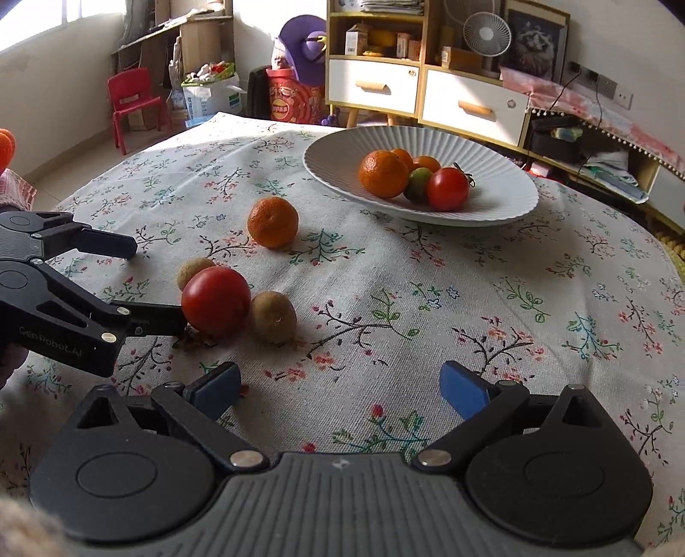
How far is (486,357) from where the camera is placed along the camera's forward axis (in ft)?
0.501

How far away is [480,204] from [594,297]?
121 mm

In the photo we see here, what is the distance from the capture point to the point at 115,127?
128.6 centimetres

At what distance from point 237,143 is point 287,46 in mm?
985

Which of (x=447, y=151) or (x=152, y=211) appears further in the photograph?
(x=447, y=151)

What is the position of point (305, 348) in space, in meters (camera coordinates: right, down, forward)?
(-0.017, 0.029, 0.160)

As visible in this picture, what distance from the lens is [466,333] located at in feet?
0.535

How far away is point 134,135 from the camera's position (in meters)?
1.633

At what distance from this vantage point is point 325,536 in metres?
0.037

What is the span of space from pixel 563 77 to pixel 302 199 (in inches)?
48.86

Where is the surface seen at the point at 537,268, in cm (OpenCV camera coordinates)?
(14.8, -1.7, 20.5)

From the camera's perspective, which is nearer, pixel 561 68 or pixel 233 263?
pixel 233 263

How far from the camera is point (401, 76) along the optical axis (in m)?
0.903

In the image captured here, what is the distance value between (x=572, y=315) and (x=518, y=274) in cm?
5.0

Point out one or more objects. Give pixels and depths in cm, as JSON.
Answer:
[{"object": "wide white ribbed bowl", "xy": [505, 171], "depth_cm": 26.2}, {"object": "floral-print cloth", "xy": [428, 300], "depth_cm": 18.2}, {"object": "glossy red tomato", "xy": [215, 300], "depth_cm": 14.9}, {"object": "round orange mandarin", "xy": [272, 222], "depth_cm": 20.6}]

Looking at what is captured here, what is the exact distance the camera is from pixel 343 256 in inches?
8.30

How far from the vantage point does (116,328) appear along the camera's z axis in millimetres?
120

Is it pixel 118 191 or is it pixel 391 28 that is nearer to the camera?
pixel 118 191
